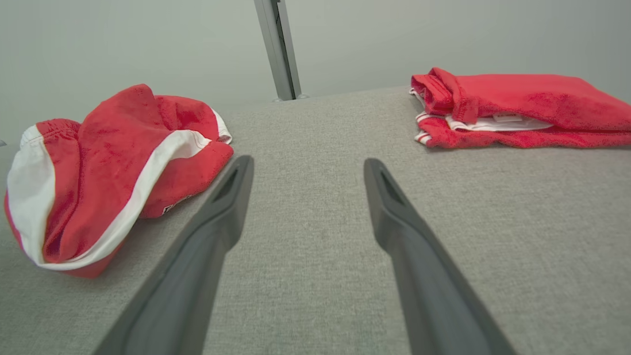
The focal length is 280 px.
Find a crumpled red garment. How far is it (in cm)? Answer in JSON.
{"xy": [118, 170], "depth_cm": 22.1}
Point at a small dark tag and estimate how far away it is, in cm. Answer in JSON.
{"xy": [170, 209], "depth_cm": 25.6}
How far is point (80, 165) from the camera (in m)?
0.21
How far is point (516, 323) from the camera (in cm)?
14.8
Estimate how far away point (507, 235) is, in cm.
19.0
